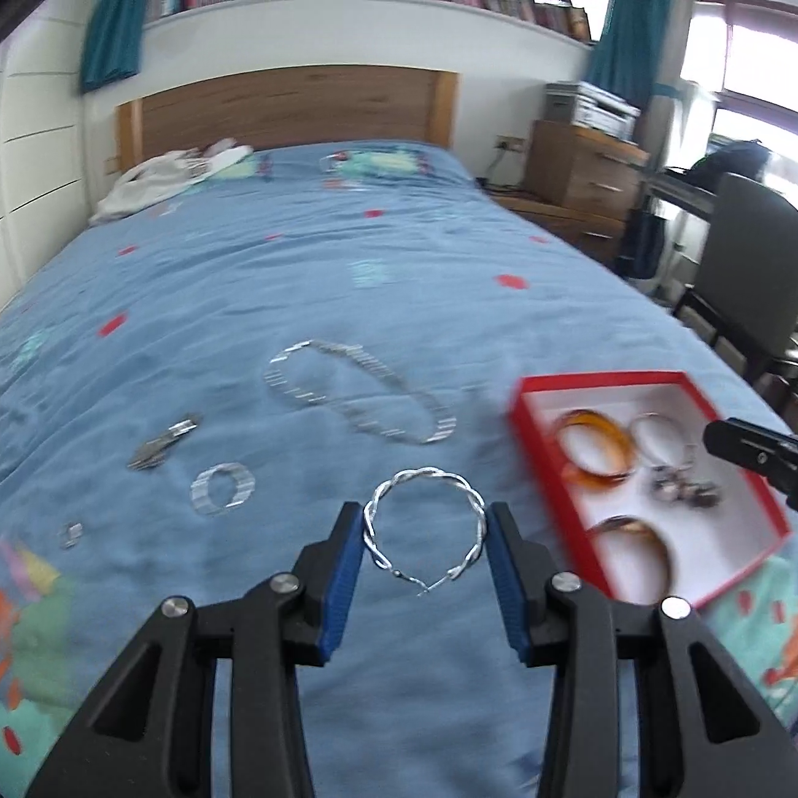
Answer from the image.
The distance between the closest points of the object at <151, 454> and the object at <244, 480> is 0.037 meters.
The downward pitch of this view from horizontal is 43 deg.
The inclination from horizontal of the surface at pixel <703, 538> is 2 deg.
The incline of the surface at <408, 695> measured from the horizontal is 0 deg.
